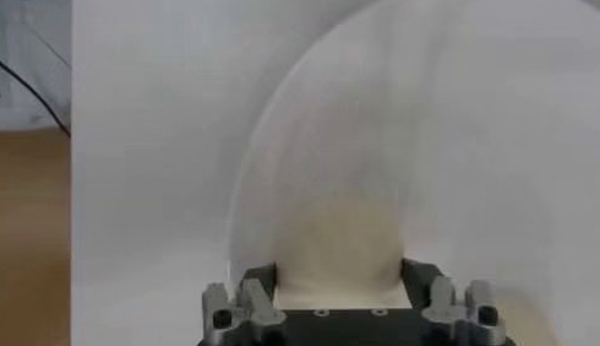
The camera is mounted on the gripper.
Looking at this photo, what's the depth of the plate at (479, 131)? The depth is 0.254 metres.
Does the spot at (90, 311) appear deeper in the image than the spot at (38, 117)? True or false? False
Give me the depth of the spot at (265, 168). Its depth is about 0.223 metres.
From the camera, how far is the spot at (279, 238)? About 0.227 metres.
So how far away from us is the spot at (331, 193) in this picture? 0.243 metres or so.
